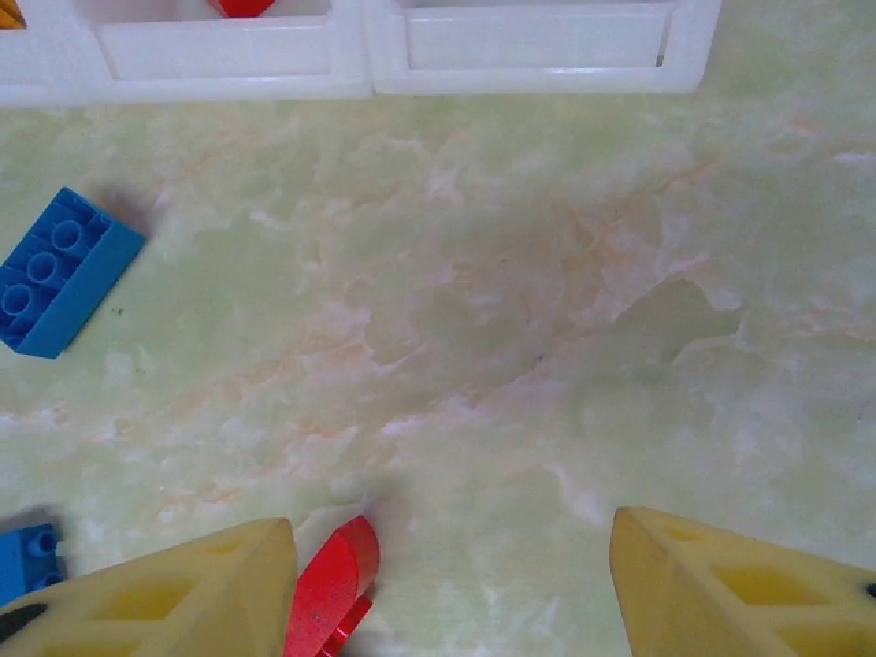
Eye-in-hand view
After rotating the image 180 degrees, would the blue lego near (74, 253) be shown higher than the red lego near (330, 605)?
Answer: no
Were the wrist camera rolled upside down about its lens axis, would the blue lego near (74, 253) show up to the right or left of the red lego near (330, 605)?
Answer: right
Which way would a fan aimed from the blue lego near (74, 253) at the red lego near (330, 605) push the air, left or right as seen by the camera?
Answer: right
